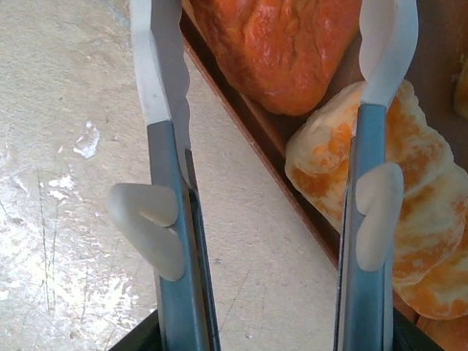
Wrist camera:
**Question:** Taking the top-left corner as the origin, which would have the maximum y pixel coordinate, the orange-brown roll seen at (278, 60) or the ridged pastry seen at (422, 224)?
**Answer:** the ridged pastry

**Question:** Sweeping your eyes across from the left edge, would the ridged pastry seen at (422, 224) be seen before or after the midpoint?
**Answer:** after

**Question:** With image rows numbered from the top starting at zero, is the row number of the ridged pastry seen at (422, 224) larger than that of the orange-brown roll seen at (278, 60)?
**Answer:** yes

**Question:** To widen the gap between the ridged pastry seen at (422, 224) and the orange-brown roll seen at (278, 60) by moving only the orange-brown roll seen at (278, 60), should it be shoved left or right in the image?
**Answer:** left

